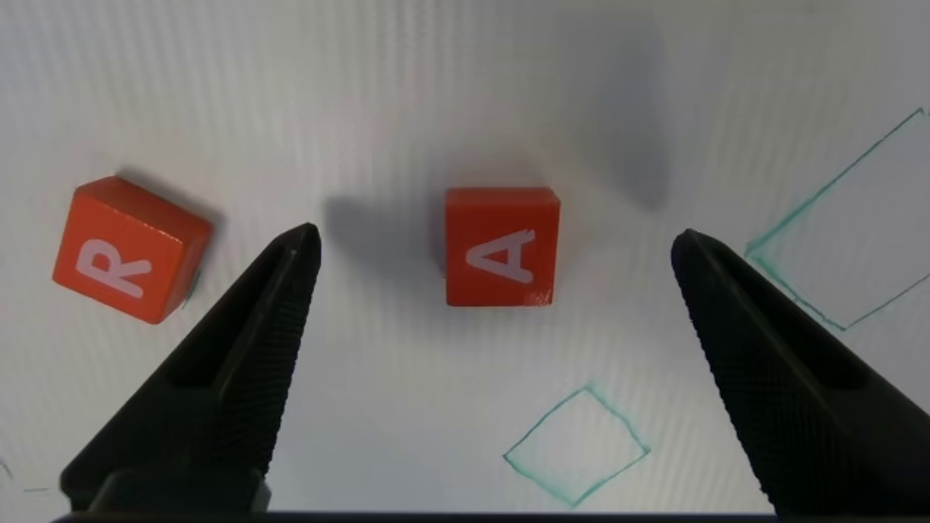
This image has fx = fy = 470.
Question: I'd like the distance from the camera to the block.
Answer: 12.1 centimetres

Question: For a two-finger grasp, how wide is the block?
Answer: 2.8 centimetres

